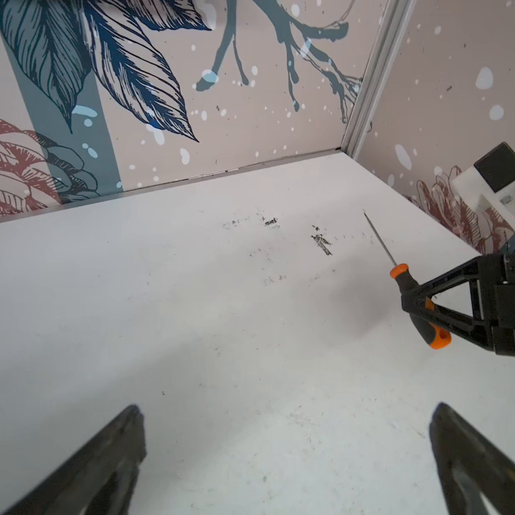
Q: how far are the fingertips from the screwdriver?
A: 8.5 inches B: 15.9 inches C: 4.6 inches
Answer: A
